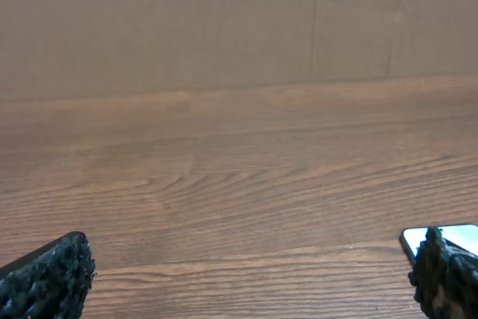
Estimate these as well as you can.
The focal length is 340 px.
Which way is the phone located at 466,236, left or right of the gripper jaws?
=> It's right for the phone located at 466,236.
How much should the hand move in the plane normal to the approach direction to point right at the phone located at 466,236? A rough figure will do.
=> You'd move 18 cm to the right and 14 cm down.
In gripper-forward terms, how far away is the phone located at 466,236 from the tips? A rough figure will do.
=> 16 cm along the approach axis.
